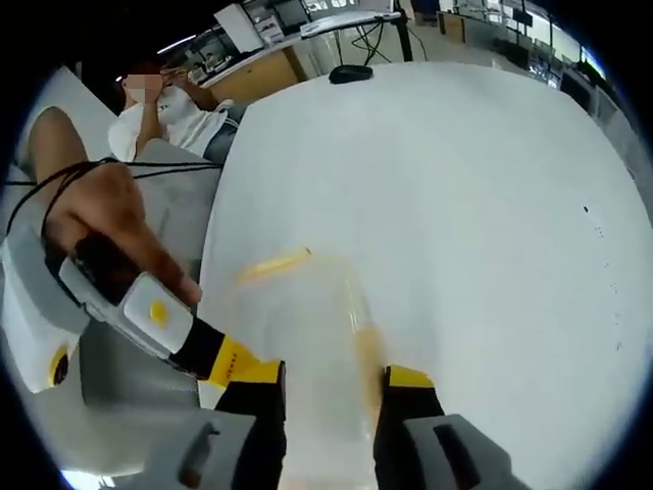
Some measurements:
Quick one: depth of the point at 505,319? 0.144 m
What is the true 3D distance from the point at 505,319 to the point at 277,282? 0.236 m
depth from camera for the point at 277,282 0.226 m
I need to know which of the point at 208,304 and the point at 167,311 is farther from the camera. the point at 208,304
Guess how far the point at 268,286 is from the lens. 0.227 m
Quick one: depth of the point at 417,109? 0.262 m
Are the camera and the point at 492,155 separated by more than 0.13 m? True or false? true
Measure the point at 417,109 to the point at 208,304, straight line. 0.426 m
